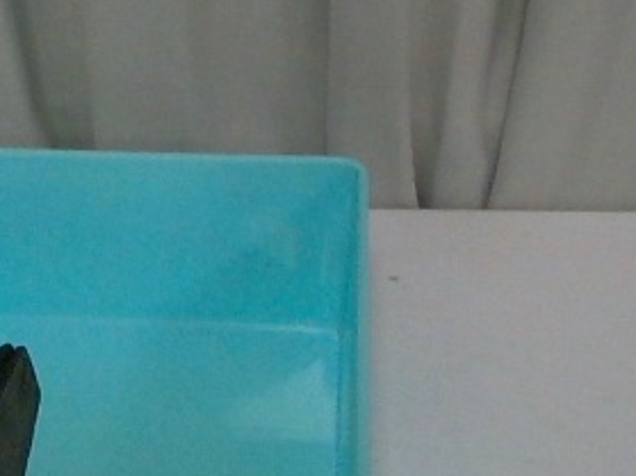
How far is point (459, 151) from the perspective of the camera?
560 mm

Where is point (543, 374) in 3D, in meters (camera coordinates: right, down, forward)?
(0.113, 0.068, 0.466)

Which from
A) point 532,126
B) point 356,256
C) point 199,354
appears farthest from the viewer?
point 532,126

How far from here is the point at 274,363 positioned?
467 millimetres

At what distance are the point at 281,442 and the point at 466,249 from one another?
0.614 ft

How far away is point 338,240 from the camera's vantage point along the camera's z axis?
1.501ft

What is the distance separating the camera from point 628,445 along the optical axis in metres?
0.431

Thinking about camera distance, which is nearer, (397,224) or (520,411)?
(520,411)

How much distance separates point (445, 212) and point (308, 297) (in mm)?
144

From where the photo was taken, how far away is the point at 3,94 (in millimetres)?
518

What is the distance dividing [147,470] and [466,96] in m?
0.276

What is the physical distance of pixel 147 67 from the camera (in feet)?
1.675

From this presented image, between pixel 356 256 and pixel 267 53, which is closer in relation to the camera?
pixel 356 256

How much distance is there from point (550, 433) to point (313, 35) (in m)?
0.247

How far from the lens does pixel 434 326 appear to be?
0.494 meters

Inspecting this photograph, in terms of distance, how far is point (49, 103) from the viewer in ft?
1.763

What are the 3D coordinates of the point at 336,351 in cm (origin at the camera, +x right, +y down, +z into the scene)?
(0.9, 5.8, 47.4)

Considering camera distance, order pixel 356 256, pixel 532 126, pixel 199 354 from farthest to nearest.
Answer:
pixel 532 126, pixel 199 354, pixel 356 256

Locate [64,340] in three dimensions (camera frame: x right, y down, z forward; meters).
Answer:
(-0.132, 0.053, 0.477)

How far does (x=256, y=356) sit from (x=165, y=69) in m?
0.171

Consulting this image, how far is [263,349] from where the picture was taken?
47.4cm

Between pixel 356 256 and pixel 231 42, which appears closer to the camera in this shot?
pixel 356 256

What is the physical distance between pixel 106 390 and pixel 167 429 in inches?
1.64
